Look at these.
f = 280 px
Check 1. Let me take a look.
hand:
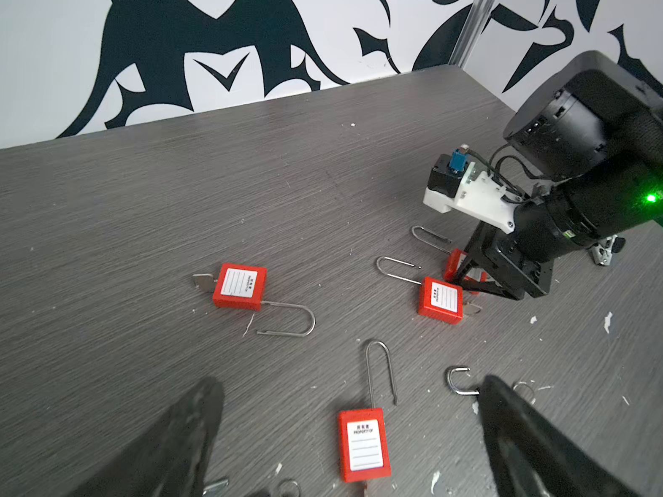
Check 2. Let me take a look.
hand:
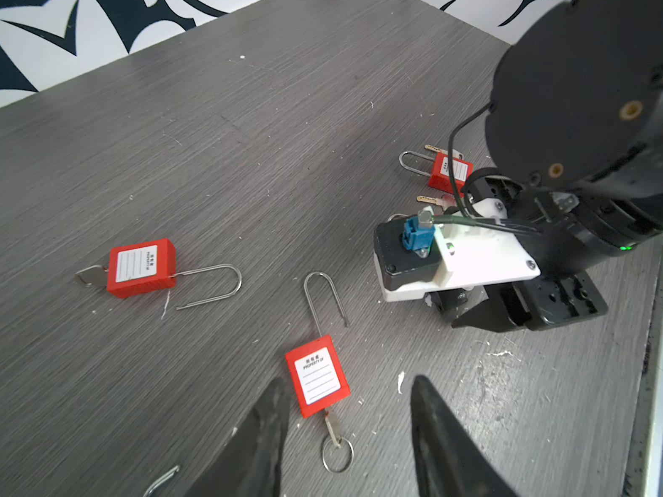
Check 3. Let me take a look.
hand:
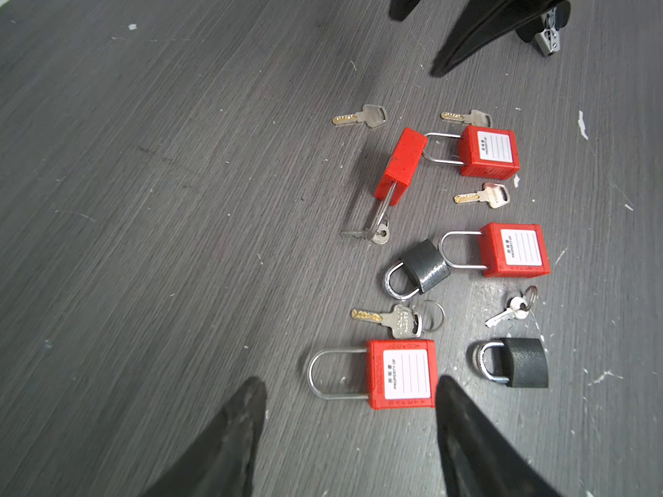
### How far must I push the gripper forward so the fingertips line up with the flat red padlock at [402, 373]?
The gripper's remaining advance to be level with the flat red padlock at [402, 373] is 6.5 cm.

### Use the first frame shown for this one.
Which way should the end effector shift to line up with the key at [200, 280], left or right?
Aligning the TCP with the key at [200, 280] requires a shift to the left.

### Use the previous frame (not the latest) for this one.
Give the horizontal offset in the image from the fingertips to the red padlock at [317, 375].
Centering the tool tip on the red padlock at [317, 375] calls for a sideways translation of 2.1 cm left.

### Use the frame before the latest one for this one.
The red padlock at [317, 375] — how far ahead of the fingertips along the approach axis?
The axial distance from the jaws to the red padlock at [317, 375] is 8.7 cm.

